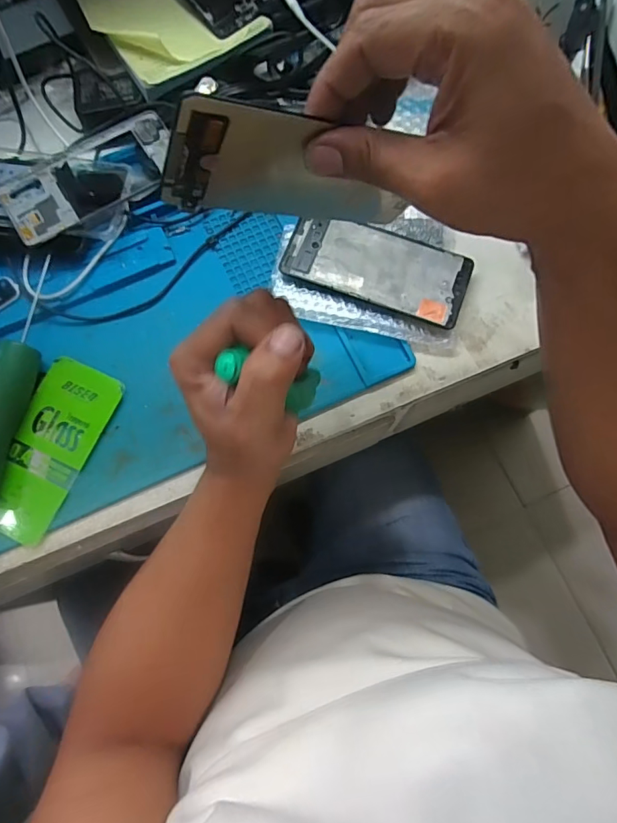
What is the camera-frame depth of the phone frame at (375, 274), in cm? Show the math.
Edges: (289, 238), (465, 297)
Real size parallel to the image plane ~ 16.4 cm
Size in the image = sqrt((465 - 289)**2 + (297 - 238)**2) = 186 px
Focal length ~ 460 px
Depth = focal length * real size / size in the image = 460 * 16.4 / 186 = 40.6 cm
